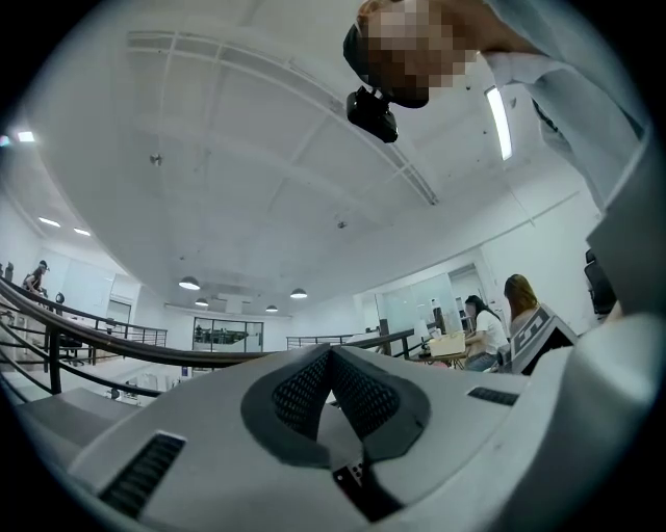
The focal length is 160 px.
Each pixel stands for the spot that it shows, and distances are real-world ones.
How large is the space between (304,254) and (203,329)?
5281mm

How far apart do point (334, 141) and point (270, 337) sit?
6.72 m

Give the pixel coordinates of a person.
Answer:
(479, 321)

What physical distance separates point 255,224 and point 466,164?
458.9 cm

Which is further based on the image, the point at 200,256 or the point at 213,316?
the point at 213,316

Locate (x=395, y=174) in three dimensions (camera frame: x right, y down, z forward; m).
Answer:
(0.939, -1.387, 2.064)

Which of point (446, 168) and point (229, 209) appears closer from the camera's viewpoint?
point (446, 168)

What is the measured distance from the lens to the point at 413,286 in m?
4.83

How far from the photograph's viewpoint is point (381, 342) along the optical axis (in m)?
1.36

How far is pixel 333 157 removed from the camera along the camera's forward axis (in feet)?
7.13

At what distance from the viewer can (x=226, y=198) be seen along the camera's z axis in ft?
8.53

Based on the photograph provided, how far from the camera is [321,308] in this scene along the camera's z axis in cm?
571.7

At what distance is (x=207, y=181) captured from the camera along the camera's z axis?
2.15 m

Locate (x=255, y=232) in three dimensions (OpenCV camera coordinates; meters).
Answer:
(-1.912, -0.841, 3.592)

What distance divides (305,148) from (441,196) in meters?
2.84

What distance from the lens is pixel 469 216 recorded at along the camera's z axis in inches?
93.91

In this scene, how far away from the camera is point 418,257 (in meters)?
3.14

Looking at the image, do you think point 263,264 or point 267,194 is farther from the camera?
point 263,264
